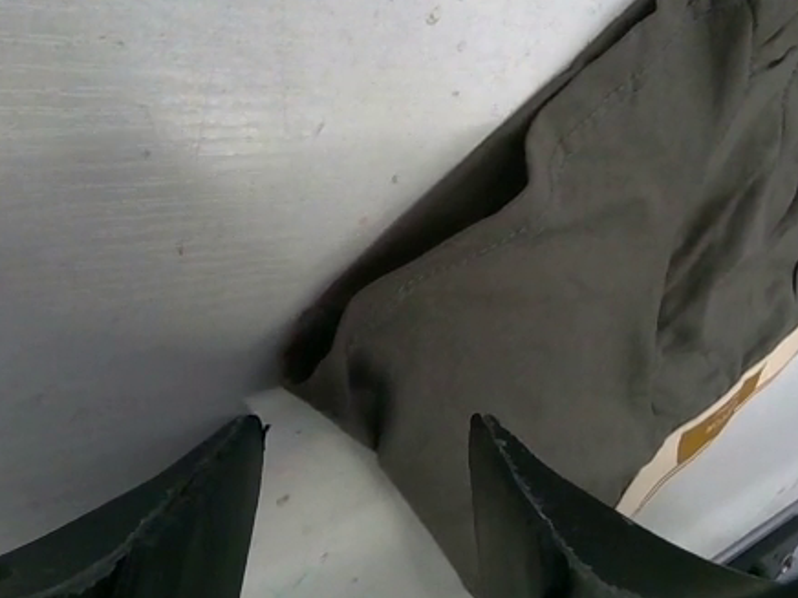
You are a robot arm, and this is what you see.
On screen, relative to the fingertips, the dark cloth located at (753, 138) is higher.
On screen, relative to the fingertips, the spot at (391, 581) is lower.
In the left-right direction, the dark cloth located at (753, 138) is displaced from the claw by 0.11 m right.
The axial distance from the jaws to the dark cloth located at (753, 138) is 0.09 m.
